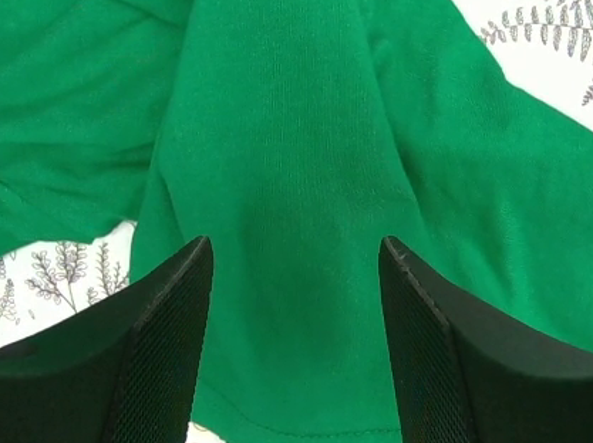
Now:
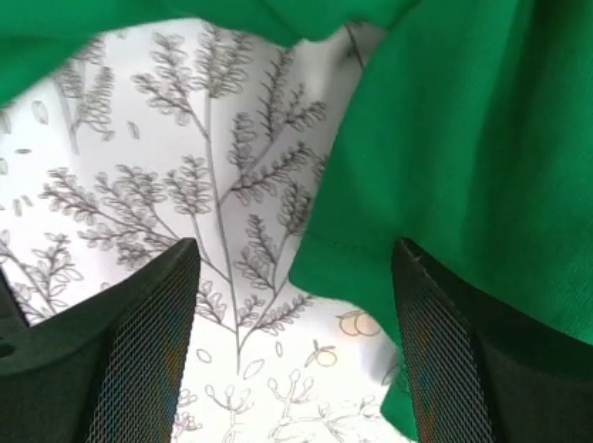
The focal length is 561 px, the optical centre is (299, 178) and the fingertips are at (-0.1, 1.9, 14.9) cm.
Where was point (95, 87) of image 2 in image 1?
[5, 292]
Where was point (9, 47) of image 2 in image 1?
out of view
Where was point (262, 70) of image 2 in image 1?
[94, 259]
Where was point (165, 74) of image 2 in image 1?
[42, 275]
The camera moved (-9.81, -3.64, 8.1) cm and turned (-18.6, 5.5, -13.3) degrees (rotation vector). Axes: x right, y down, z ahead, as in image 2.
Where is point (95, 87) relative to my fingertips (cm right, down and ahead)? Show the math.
In image 1: (5, 292)
Lens distortion: small
With the camera's turn undone = (5, 292) rotated by (18.6, -5.5, 13.3) degrees = (-68, 29)
Disparity in x = -68 - 95 = -163 px
Pixels from centre = -68 - 299 = -367 px
Depth = (focal length × move right - pixels from centre × move ahead) / disparity = (561 × (-9.81) - (-367) × 8.1) / (-163) = (-5503.41 - (-2972.7)) / (-163) = -2530.71 / (-163) = 15.5 cm
Right of the camera = (x - centre x) × depth / focal length = (95 - 299) × 15.5 / 561 = -5.6 cm
Down from the camera = (y - centre y) × depth / focal length = (87 - 178) × 15.5 / 561 = -2.5 cm
From the fingertips = (right, down, depth) - fingertips = (-5.6, -2.5, 15.5) - (-0.1, 1.9, 14.9) = (-5.5, -4.4, 0.6) cm
Between the fingers? no
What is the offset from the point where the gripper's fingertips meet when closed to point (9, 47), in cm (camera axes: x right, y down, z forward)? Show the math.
In image 1: out of view, so can't triangulate
Depth ≈ 13.4 cm
Right of the camera = (x - centre x) × depth / focal length = (9 - 299) × 13.4 / 561 = -6.9 cm
Down from the camera = (y - centre y) × depth / focal length = (47 - 178) × 13.4 / 561 = -3.1 cm
From the fingertips = (right, down, depth) - fingertips = (-6.9, -3.1, 13.4) - (-0.1, 1.9, 14.9) = (-6.8, -5.0, -1.5) cm
Between the fingers? no
